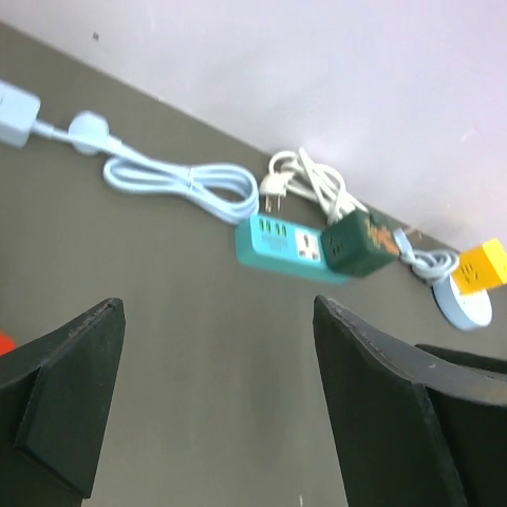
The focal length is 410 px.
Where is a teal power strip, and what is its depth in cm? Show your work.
Pixel: (270, 243)
Endpoints: (288, 273), (298, 225)
Span in pixels = √((298 − 288)² + (273 − 225)²) = 49 px
Actual span ≈ 5.7 cm
Depth = focal length × actual span ÷ span in pixels = 410 × 5.7 ÷ 49 = 47.7 cm
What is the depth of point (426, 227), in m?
0.666
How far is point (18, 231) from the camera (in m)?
0.342
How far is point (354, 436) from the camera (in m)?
0.103
